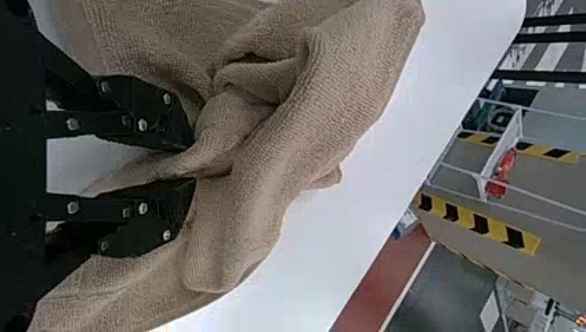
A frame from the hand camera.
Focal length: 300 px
| more distant of the spot at <257, 289> / the spot at <512, 139> | The spot at <512, 139>. |
| more distant of the spot at <477, 318> / the spot at <310, 260> | The spot at <477, 318>. |
| more distant of the spot at <431, 180> / the spot at <321, 246> | The spot at <431, 180>. |
| the spot at <444, 89> depth value | 47 cm. |
| measured distance the spot at <477, 318> to the spot at <431, 180> | 464 cm. |
| distance from the spot at <257, 289> to the spot at <512, 139> | 209 cm. |
| d(the spot at <444, 89>, the spot at <321, 246>) | 32 cm. |
